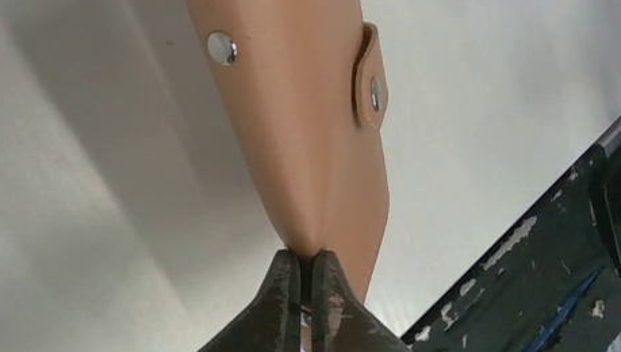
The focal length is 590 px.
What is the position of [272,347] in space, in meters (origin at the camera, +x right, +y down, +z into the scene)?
(-0.006, 0.025, 0.085)

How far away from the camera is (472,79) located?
26.6 centimetres

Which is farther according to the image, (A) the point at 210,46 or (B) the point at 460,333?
(B) the point at 460,333

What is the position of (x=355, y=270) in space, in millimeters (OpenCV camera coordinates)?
(12, 25, 156)

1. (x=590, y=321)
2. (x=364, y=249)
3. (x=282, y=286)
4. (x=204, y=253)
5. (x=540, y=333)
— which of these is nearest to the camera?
(x=282, y=286)

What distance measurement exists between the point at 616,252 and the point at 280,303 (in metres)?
0.30

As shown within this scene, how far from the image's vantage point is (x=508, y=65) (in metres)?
0.28

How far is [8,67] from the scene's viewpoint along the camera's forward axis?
15.3 cm

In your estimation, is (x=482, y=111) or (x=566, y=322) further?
(x=566, y=322)

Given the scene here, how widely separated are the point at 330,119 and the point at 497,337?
19.3 cm

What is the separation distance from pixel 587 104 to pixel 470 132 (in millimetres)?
105

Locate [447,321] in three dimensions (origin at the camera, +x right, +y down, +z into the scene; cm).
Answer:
(6.2, 6.6, 26.1)

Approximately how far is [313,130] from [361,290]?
5.5cm

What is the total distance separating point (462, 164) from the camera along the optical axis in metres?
0.26

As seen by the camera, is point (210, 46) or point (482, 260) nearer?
point (210, 46)

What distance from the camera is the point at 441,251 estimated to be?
0.845 feet

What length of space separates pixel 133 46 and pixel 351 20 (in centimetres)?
6.7

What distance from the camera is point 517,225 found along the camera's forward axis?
0.29m

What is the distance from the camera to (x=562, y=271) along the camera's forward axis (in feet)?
1.04

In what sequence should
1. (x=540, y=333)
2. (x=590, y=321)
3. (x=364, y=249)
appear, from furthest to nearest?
(x=590, y=321) > (x=540, y=333) > (x=364, y=249)

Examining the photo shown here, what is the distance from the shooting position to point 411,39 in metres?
0.24

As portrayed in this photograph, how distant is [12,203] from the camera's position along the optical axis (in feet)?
0.51
